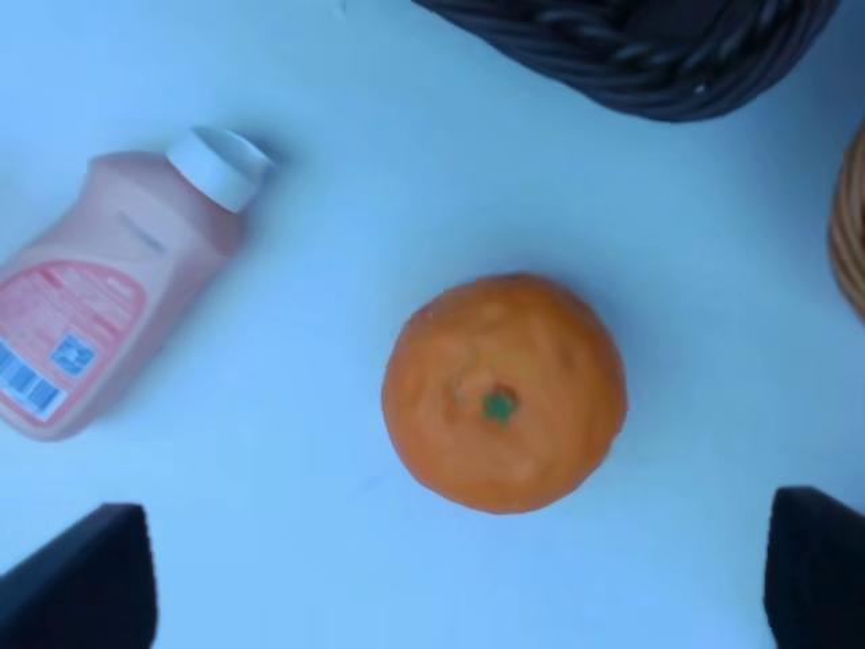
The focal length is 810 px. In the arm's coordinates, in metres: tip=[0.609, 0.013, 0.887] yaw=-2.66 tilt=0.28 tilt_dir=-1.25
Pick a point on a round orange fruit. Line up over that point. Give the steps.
Round orange fruit: at (503, 392)
Going straight down, the gripper lands at: (429, 397)
Error right in the image ≈ 0.020 m
Error up in the image ≈ 0.002 m
Image right, in the arm's axes = (cos(yaw), sin(yaw)) = (cos(-2.66), sin(-2.66)) = (-0.886, -0.463)
Image up, in the arm's axes = (-sin(yaw), cos(yaw)) = (0.463, -0.886)
Move = error right × image right + error up × image up = 0.020 × (-0.886, -0.463) + 0.002 × (0.463, -0.886) = (-0.017, -0.011) m
Target = tip + move = (0.609, 0.013) + (-0.017, -0.011) = (0.592, 0.002) m
Length of the move = √((-0.017)² + (-0.011)²) = 0.02025 m
Lined up to begin with (within 0.02 m)? 0.02025 ≥ 0.02, so no
